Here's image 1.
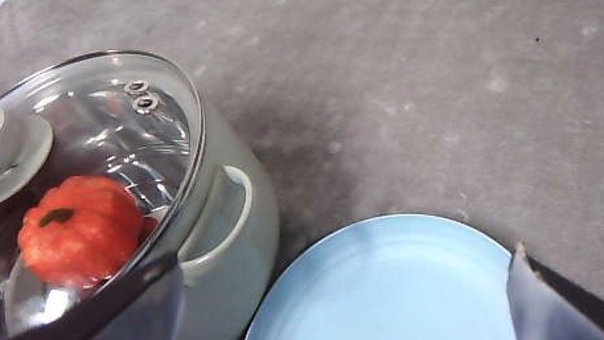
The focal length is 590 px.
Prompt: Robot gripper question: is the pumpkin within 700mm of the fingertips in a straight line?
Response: Yep

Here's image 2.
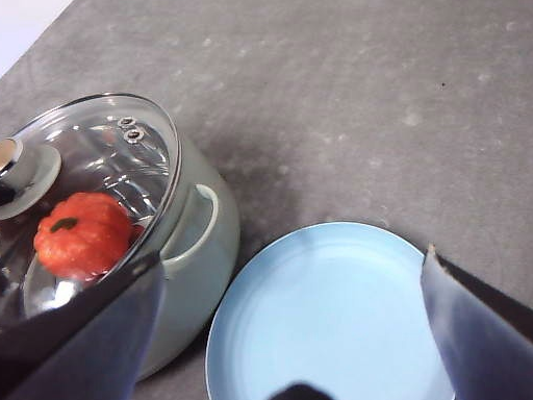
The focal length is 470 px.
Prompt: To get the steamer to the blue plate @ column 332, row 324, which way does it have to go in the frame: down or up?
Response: Down

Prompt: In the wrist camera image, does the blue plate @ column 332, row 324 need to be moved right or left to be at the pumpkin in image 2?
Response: Left

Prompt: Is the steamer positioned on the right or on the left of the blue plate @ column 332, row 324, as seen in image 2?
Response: Left

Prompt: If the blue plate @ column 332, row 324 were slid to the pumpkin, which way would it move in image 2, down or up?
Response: Up

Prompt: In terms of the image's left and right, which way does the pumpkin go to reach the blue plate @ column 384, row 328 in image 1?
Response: Right

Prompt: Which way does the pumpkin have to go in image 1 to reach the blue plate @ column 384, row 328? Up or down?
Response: Down

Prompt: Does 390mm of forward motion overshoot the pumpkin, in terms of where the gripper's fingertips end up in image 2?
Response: Yep

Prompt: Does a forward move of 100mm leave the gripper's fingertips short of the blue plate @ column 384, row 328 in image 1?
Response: Yep

